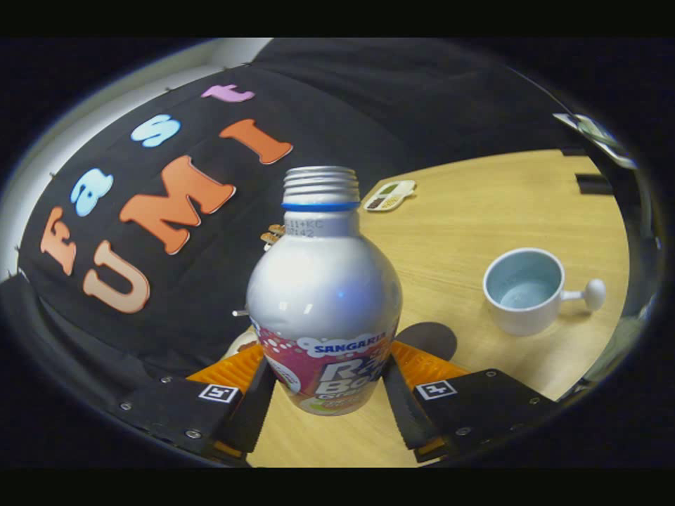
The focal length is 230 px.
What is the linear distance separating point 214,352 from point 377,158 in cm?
94.1

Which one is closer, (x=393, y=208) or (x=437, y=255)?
(x=437, y=255)

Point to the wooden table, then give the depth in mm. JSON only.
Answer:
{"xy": [462, 225], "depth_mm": 325}

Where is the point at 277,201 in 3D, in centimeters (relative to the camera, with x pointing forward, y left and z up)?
(62.1, 16.7, 16.9)

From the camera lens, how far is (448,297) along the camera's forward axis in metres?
0.261

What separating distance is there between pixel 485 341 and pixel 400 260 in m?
0.215

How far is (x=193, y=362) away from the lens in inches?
23.61

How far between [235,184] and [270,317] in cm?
59.8

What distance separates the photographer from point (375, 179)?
73.6 centimetres

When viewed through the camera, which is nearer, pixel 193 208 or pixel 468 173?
pixel 468 173

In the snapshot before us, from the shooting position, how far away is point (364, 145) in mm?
693

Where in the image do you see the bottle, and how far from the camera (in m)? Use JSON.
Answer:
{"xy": [324, 302], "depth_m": 0.073}

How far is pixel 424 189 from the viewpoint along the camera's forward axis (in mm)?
468

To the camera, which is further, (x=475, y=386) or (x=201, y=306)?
(x=201, y=306)

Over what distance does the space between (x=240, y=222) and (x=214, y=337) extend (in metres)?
0.435

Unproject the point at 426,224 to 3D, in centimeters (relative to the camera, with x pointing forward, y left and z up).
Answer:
(38.9, -15.9, 5.9)

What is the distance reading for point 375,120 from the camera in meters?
0.690

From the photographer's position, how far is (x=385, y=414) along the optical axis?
19.3 centimetres

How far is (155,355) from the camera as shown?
0.528 m
